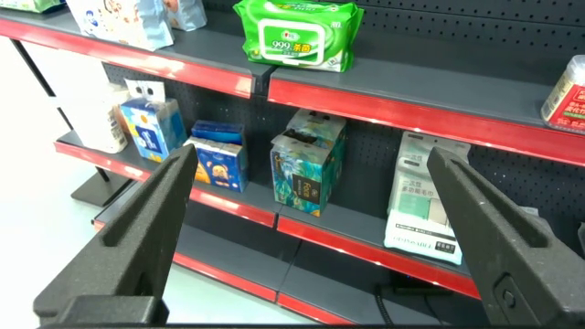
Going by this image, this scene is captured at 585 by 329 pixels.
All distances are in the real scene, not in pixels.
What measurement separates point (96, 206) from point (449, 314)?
1.440 m

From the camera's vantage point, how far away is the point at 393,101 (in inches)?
18.34

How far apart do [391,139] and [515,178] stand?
31.8cm

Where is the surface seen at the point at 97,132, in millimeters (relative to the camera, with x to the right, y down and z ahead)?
(-583, -108, 888)

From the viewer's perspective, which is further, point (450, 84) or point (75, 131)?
point (75, 131)

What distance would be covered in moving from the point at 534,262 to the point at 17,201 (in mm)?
1814

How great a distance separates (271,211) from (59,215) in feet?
3.579

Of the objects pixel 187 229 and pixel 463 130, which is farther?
pixel 187 229

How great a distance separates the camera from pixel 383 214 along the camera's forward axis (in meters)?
0.783

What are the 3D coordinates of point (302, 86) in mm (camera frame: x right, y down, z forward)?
(14, -138, 508)

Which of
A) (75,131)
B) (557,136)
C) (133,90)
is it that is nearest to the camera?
(557,136)

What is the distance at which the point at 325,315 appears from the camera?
92.8 centimetres

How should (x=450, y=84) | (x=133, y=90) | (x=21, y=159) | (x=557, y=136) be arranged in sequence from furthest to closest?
(x=21, y=159)
(x=133, y=90)
(x=450, y=84)
(x=557, y=136)

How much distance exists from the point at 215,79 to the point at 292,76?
14.2 centimetres

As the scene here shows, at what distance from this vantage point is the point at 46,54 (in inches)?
44.49

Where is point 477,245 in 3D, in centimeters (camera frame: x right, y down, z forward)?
(5.8, 2.4, 9.5)

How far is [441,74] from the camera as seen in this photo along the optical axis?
0.529m

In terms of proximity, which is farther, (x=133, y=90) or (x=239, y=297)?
(x=239, y=297)

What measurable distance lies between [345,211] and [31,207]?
1398mm

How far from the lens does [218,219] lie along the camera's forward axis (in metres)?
1.165

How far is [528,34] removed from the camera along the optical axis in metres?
0.585

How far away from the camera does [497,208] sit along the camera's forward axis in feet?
0.311

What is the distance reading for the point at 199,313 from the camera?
1.006 meters
